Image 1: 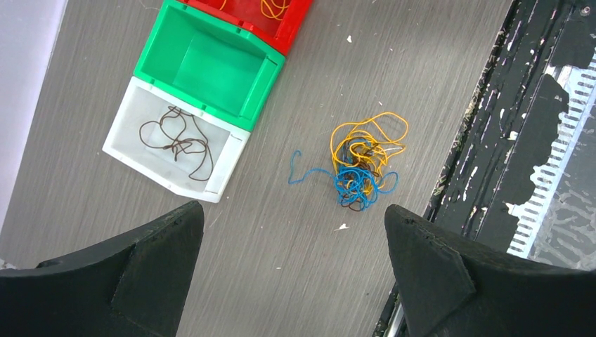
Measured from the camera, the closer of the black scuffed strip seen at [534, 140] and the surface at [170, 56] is the black scuffed strip seen at [534, 140].
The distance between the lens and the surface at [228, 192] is 19.4 in.
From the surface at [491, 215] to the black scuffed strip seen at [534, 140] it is 4.5 in.
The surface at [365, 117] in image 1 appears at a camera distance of 17.6 in.
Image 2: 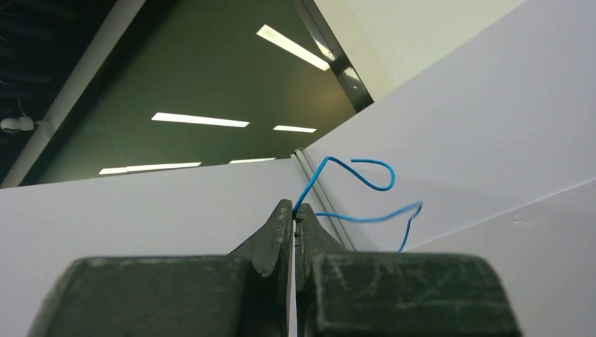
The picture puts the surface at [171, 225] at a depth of 20.4 in.
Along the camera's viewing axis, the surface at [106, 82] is 107.4 in out.
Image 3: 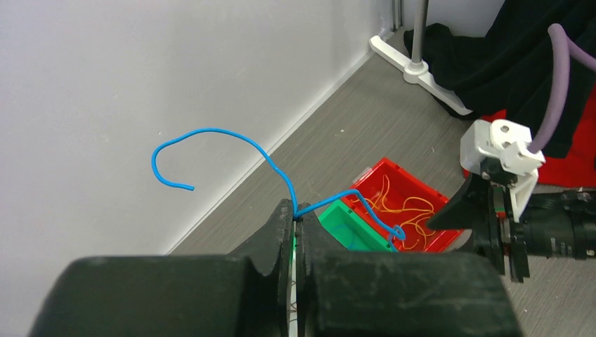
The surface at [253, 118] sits 27.5 in from the camera.
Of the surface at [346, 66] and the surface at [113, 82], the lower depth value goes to the surface at [113, 82].
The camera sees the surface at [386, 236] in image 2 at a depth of 29.4 in.
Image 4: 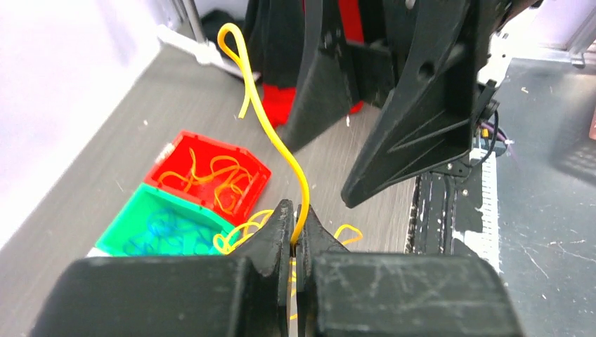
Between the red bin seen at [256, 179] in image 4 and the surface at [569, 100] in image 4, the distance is 25.7 in.
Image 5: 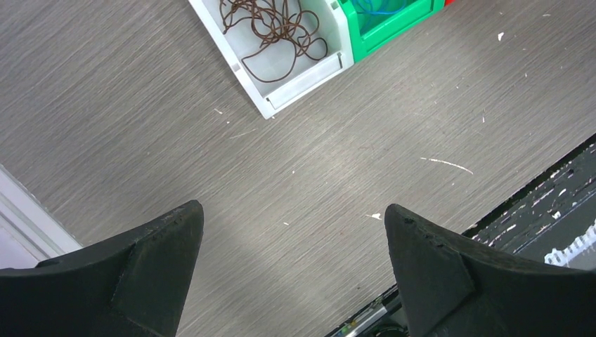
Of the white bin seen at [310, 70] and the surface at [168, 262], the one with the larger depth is the white bin seen at [310, 70].
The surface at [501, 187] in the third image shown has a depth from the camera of 10.2 in.
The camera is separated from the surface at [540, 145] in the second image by 22.6 in.
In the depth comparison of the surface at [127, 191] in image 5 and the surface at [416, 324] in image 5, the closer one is the surface at [416, 324] in image 5.
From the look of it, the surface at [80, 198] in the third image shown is 20.4 in from the camera.
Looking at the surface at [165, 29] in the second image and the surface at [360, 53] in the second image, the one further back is the surface at [165, 29] in the second image.
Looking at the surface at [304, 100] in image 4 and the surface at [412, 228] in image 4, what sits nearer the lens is the surface at [304, 100] in image 4.
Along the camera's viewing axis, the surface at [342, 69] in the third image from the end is 32.8 in out.
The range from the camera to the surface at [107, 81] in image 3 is 18.3 in.
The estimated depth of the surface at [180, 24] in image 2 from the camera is 85.5 in.
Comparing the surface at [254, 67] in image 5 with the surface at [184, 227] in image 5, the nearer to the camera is the surface at [184, 227] in image 5.
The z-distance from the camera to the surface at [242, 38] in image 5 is 13.7 in.
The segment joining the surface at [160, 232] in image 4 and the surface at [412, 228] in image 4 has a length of 17.3 in.
